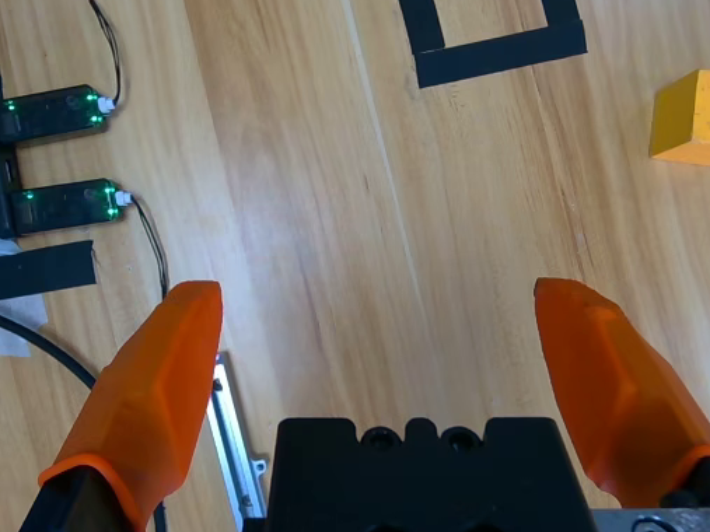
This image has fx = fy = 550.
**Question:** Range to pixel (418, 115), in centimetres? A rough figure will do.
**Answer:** about 32 cm

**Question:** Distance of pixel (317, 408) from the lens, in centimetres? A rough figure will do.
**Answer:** about 31 cm

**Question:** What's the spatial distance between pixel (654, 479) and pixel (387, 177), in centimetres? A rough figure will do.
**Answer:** about 24 cm

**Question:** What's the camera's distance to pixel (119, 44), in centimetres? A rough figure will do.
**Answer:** about 31 cm

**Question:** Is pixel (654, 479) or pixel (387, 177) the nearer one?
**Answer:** pixel (654, 479)

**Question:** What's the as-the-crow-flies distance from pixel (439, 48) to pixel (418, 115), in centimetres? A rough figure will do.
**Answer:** about 4 cm

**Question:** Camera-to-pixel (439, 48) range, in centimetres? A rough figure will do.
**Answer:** about 32 cm

